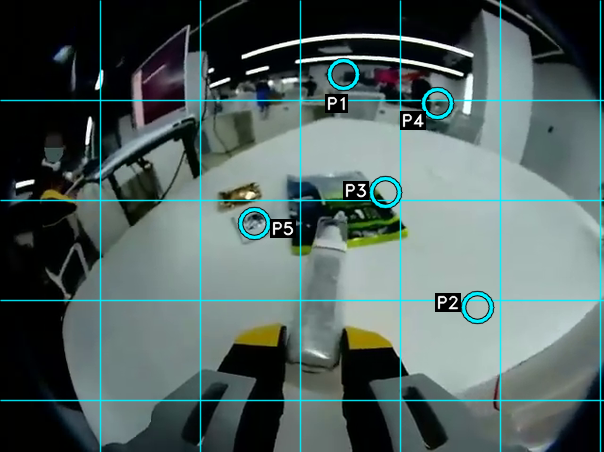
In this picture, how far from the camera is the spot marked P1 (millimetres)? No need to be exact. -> Depth: 2772 mm.
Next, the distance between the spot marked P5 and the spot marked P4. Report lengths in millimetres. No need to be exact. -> It's about 3843 mm.
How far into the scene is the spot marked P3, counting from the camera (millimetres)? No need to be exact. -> Estimated at 258 mm.
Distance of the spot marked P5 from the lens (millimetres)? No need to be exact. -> Looks like 216 mm.
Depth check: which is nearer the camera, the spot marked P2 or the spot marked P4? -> Going with the spot marked P2.
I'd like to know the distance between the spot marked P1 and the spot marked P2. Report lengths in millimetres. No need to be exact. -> About 4062 mm.
